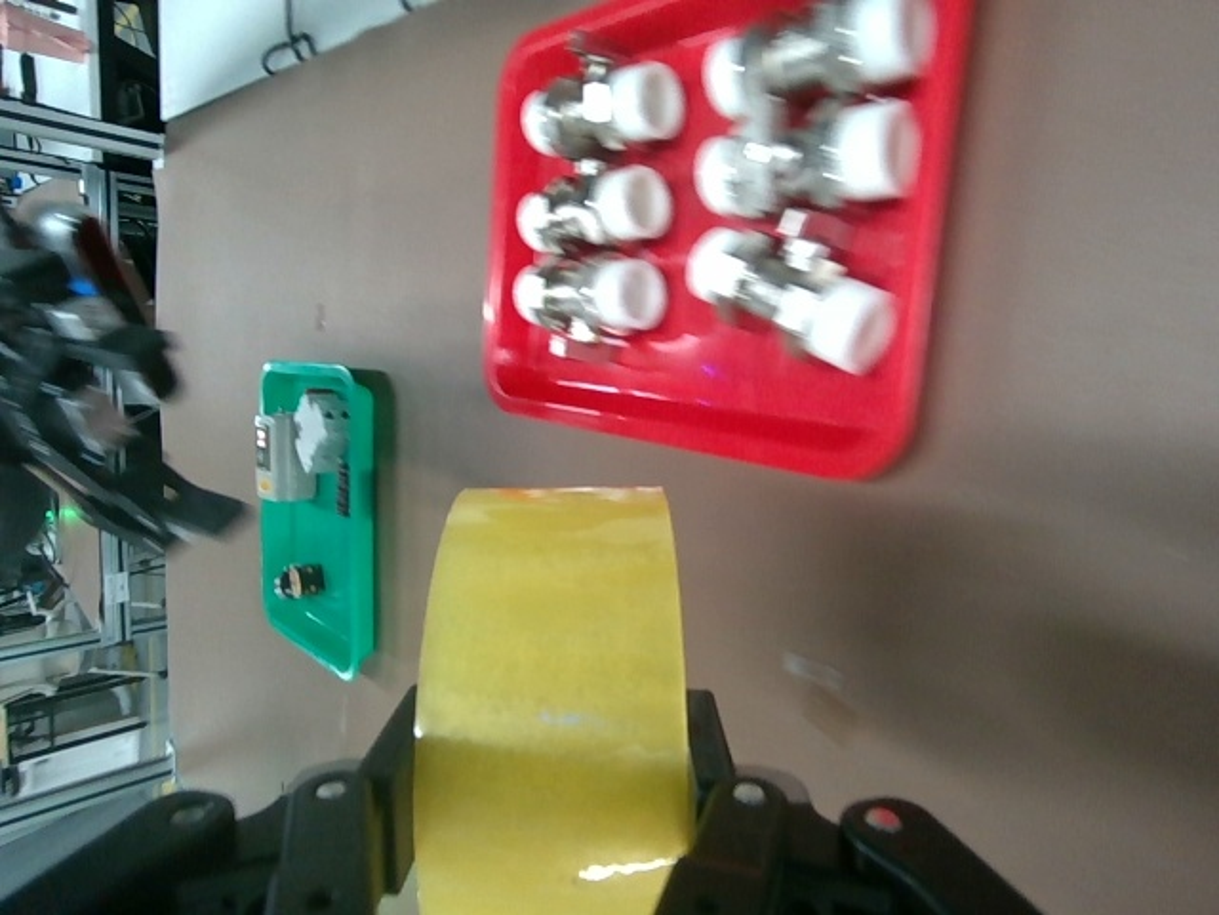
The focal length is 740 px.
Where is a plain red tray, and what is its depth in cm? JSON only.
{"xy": [709, 386], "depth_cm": 43.8}
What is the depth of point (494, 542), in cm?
15.6
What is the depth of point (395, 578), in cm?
74.3
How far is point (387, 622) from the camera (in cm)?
75.8
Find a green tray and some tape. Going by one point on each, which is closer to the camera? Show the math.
Green tray: pixel (332, 628), depth ≈ 83.1 cm
Tape: pixel (553, 752), depth ≈ 13.6 cm
Comparison: 13.6 < 83.1
Answer: tape
